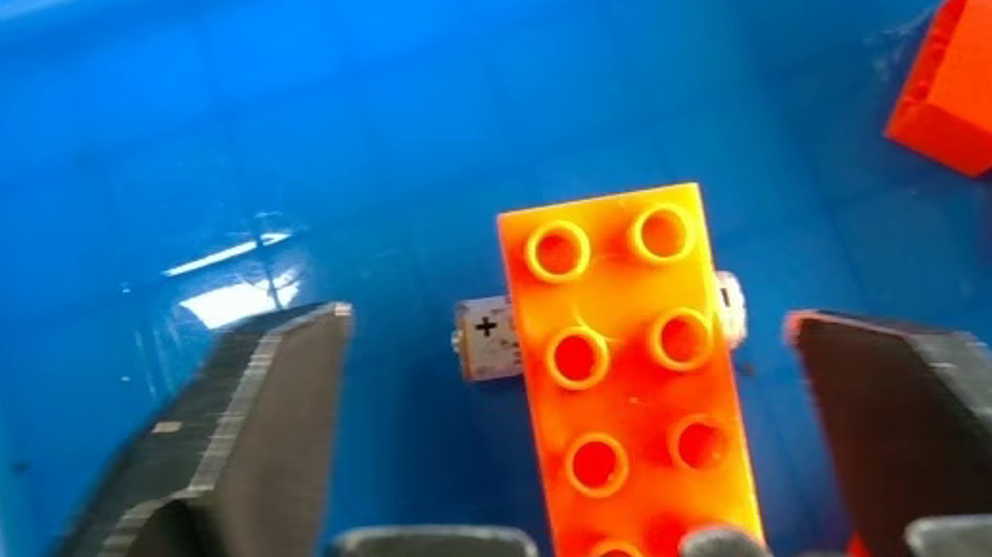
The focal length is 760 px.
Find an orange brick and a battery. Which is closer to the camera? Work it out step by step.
Orange brick: at (634, 373), depth ≈ 10.4 cm
Battery: at (484, 339), depth ≈ 12.6 cm
Compare the depths: 10.4 < 12.6
Closer to the camera: orange brick
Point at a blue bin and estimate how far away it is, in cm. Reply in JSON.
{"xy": [87, 83], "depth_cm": 14.0}
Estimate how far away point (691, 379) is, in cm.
10.4
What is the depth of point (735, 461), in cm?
10.2
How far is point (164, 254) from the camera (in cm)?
13.4
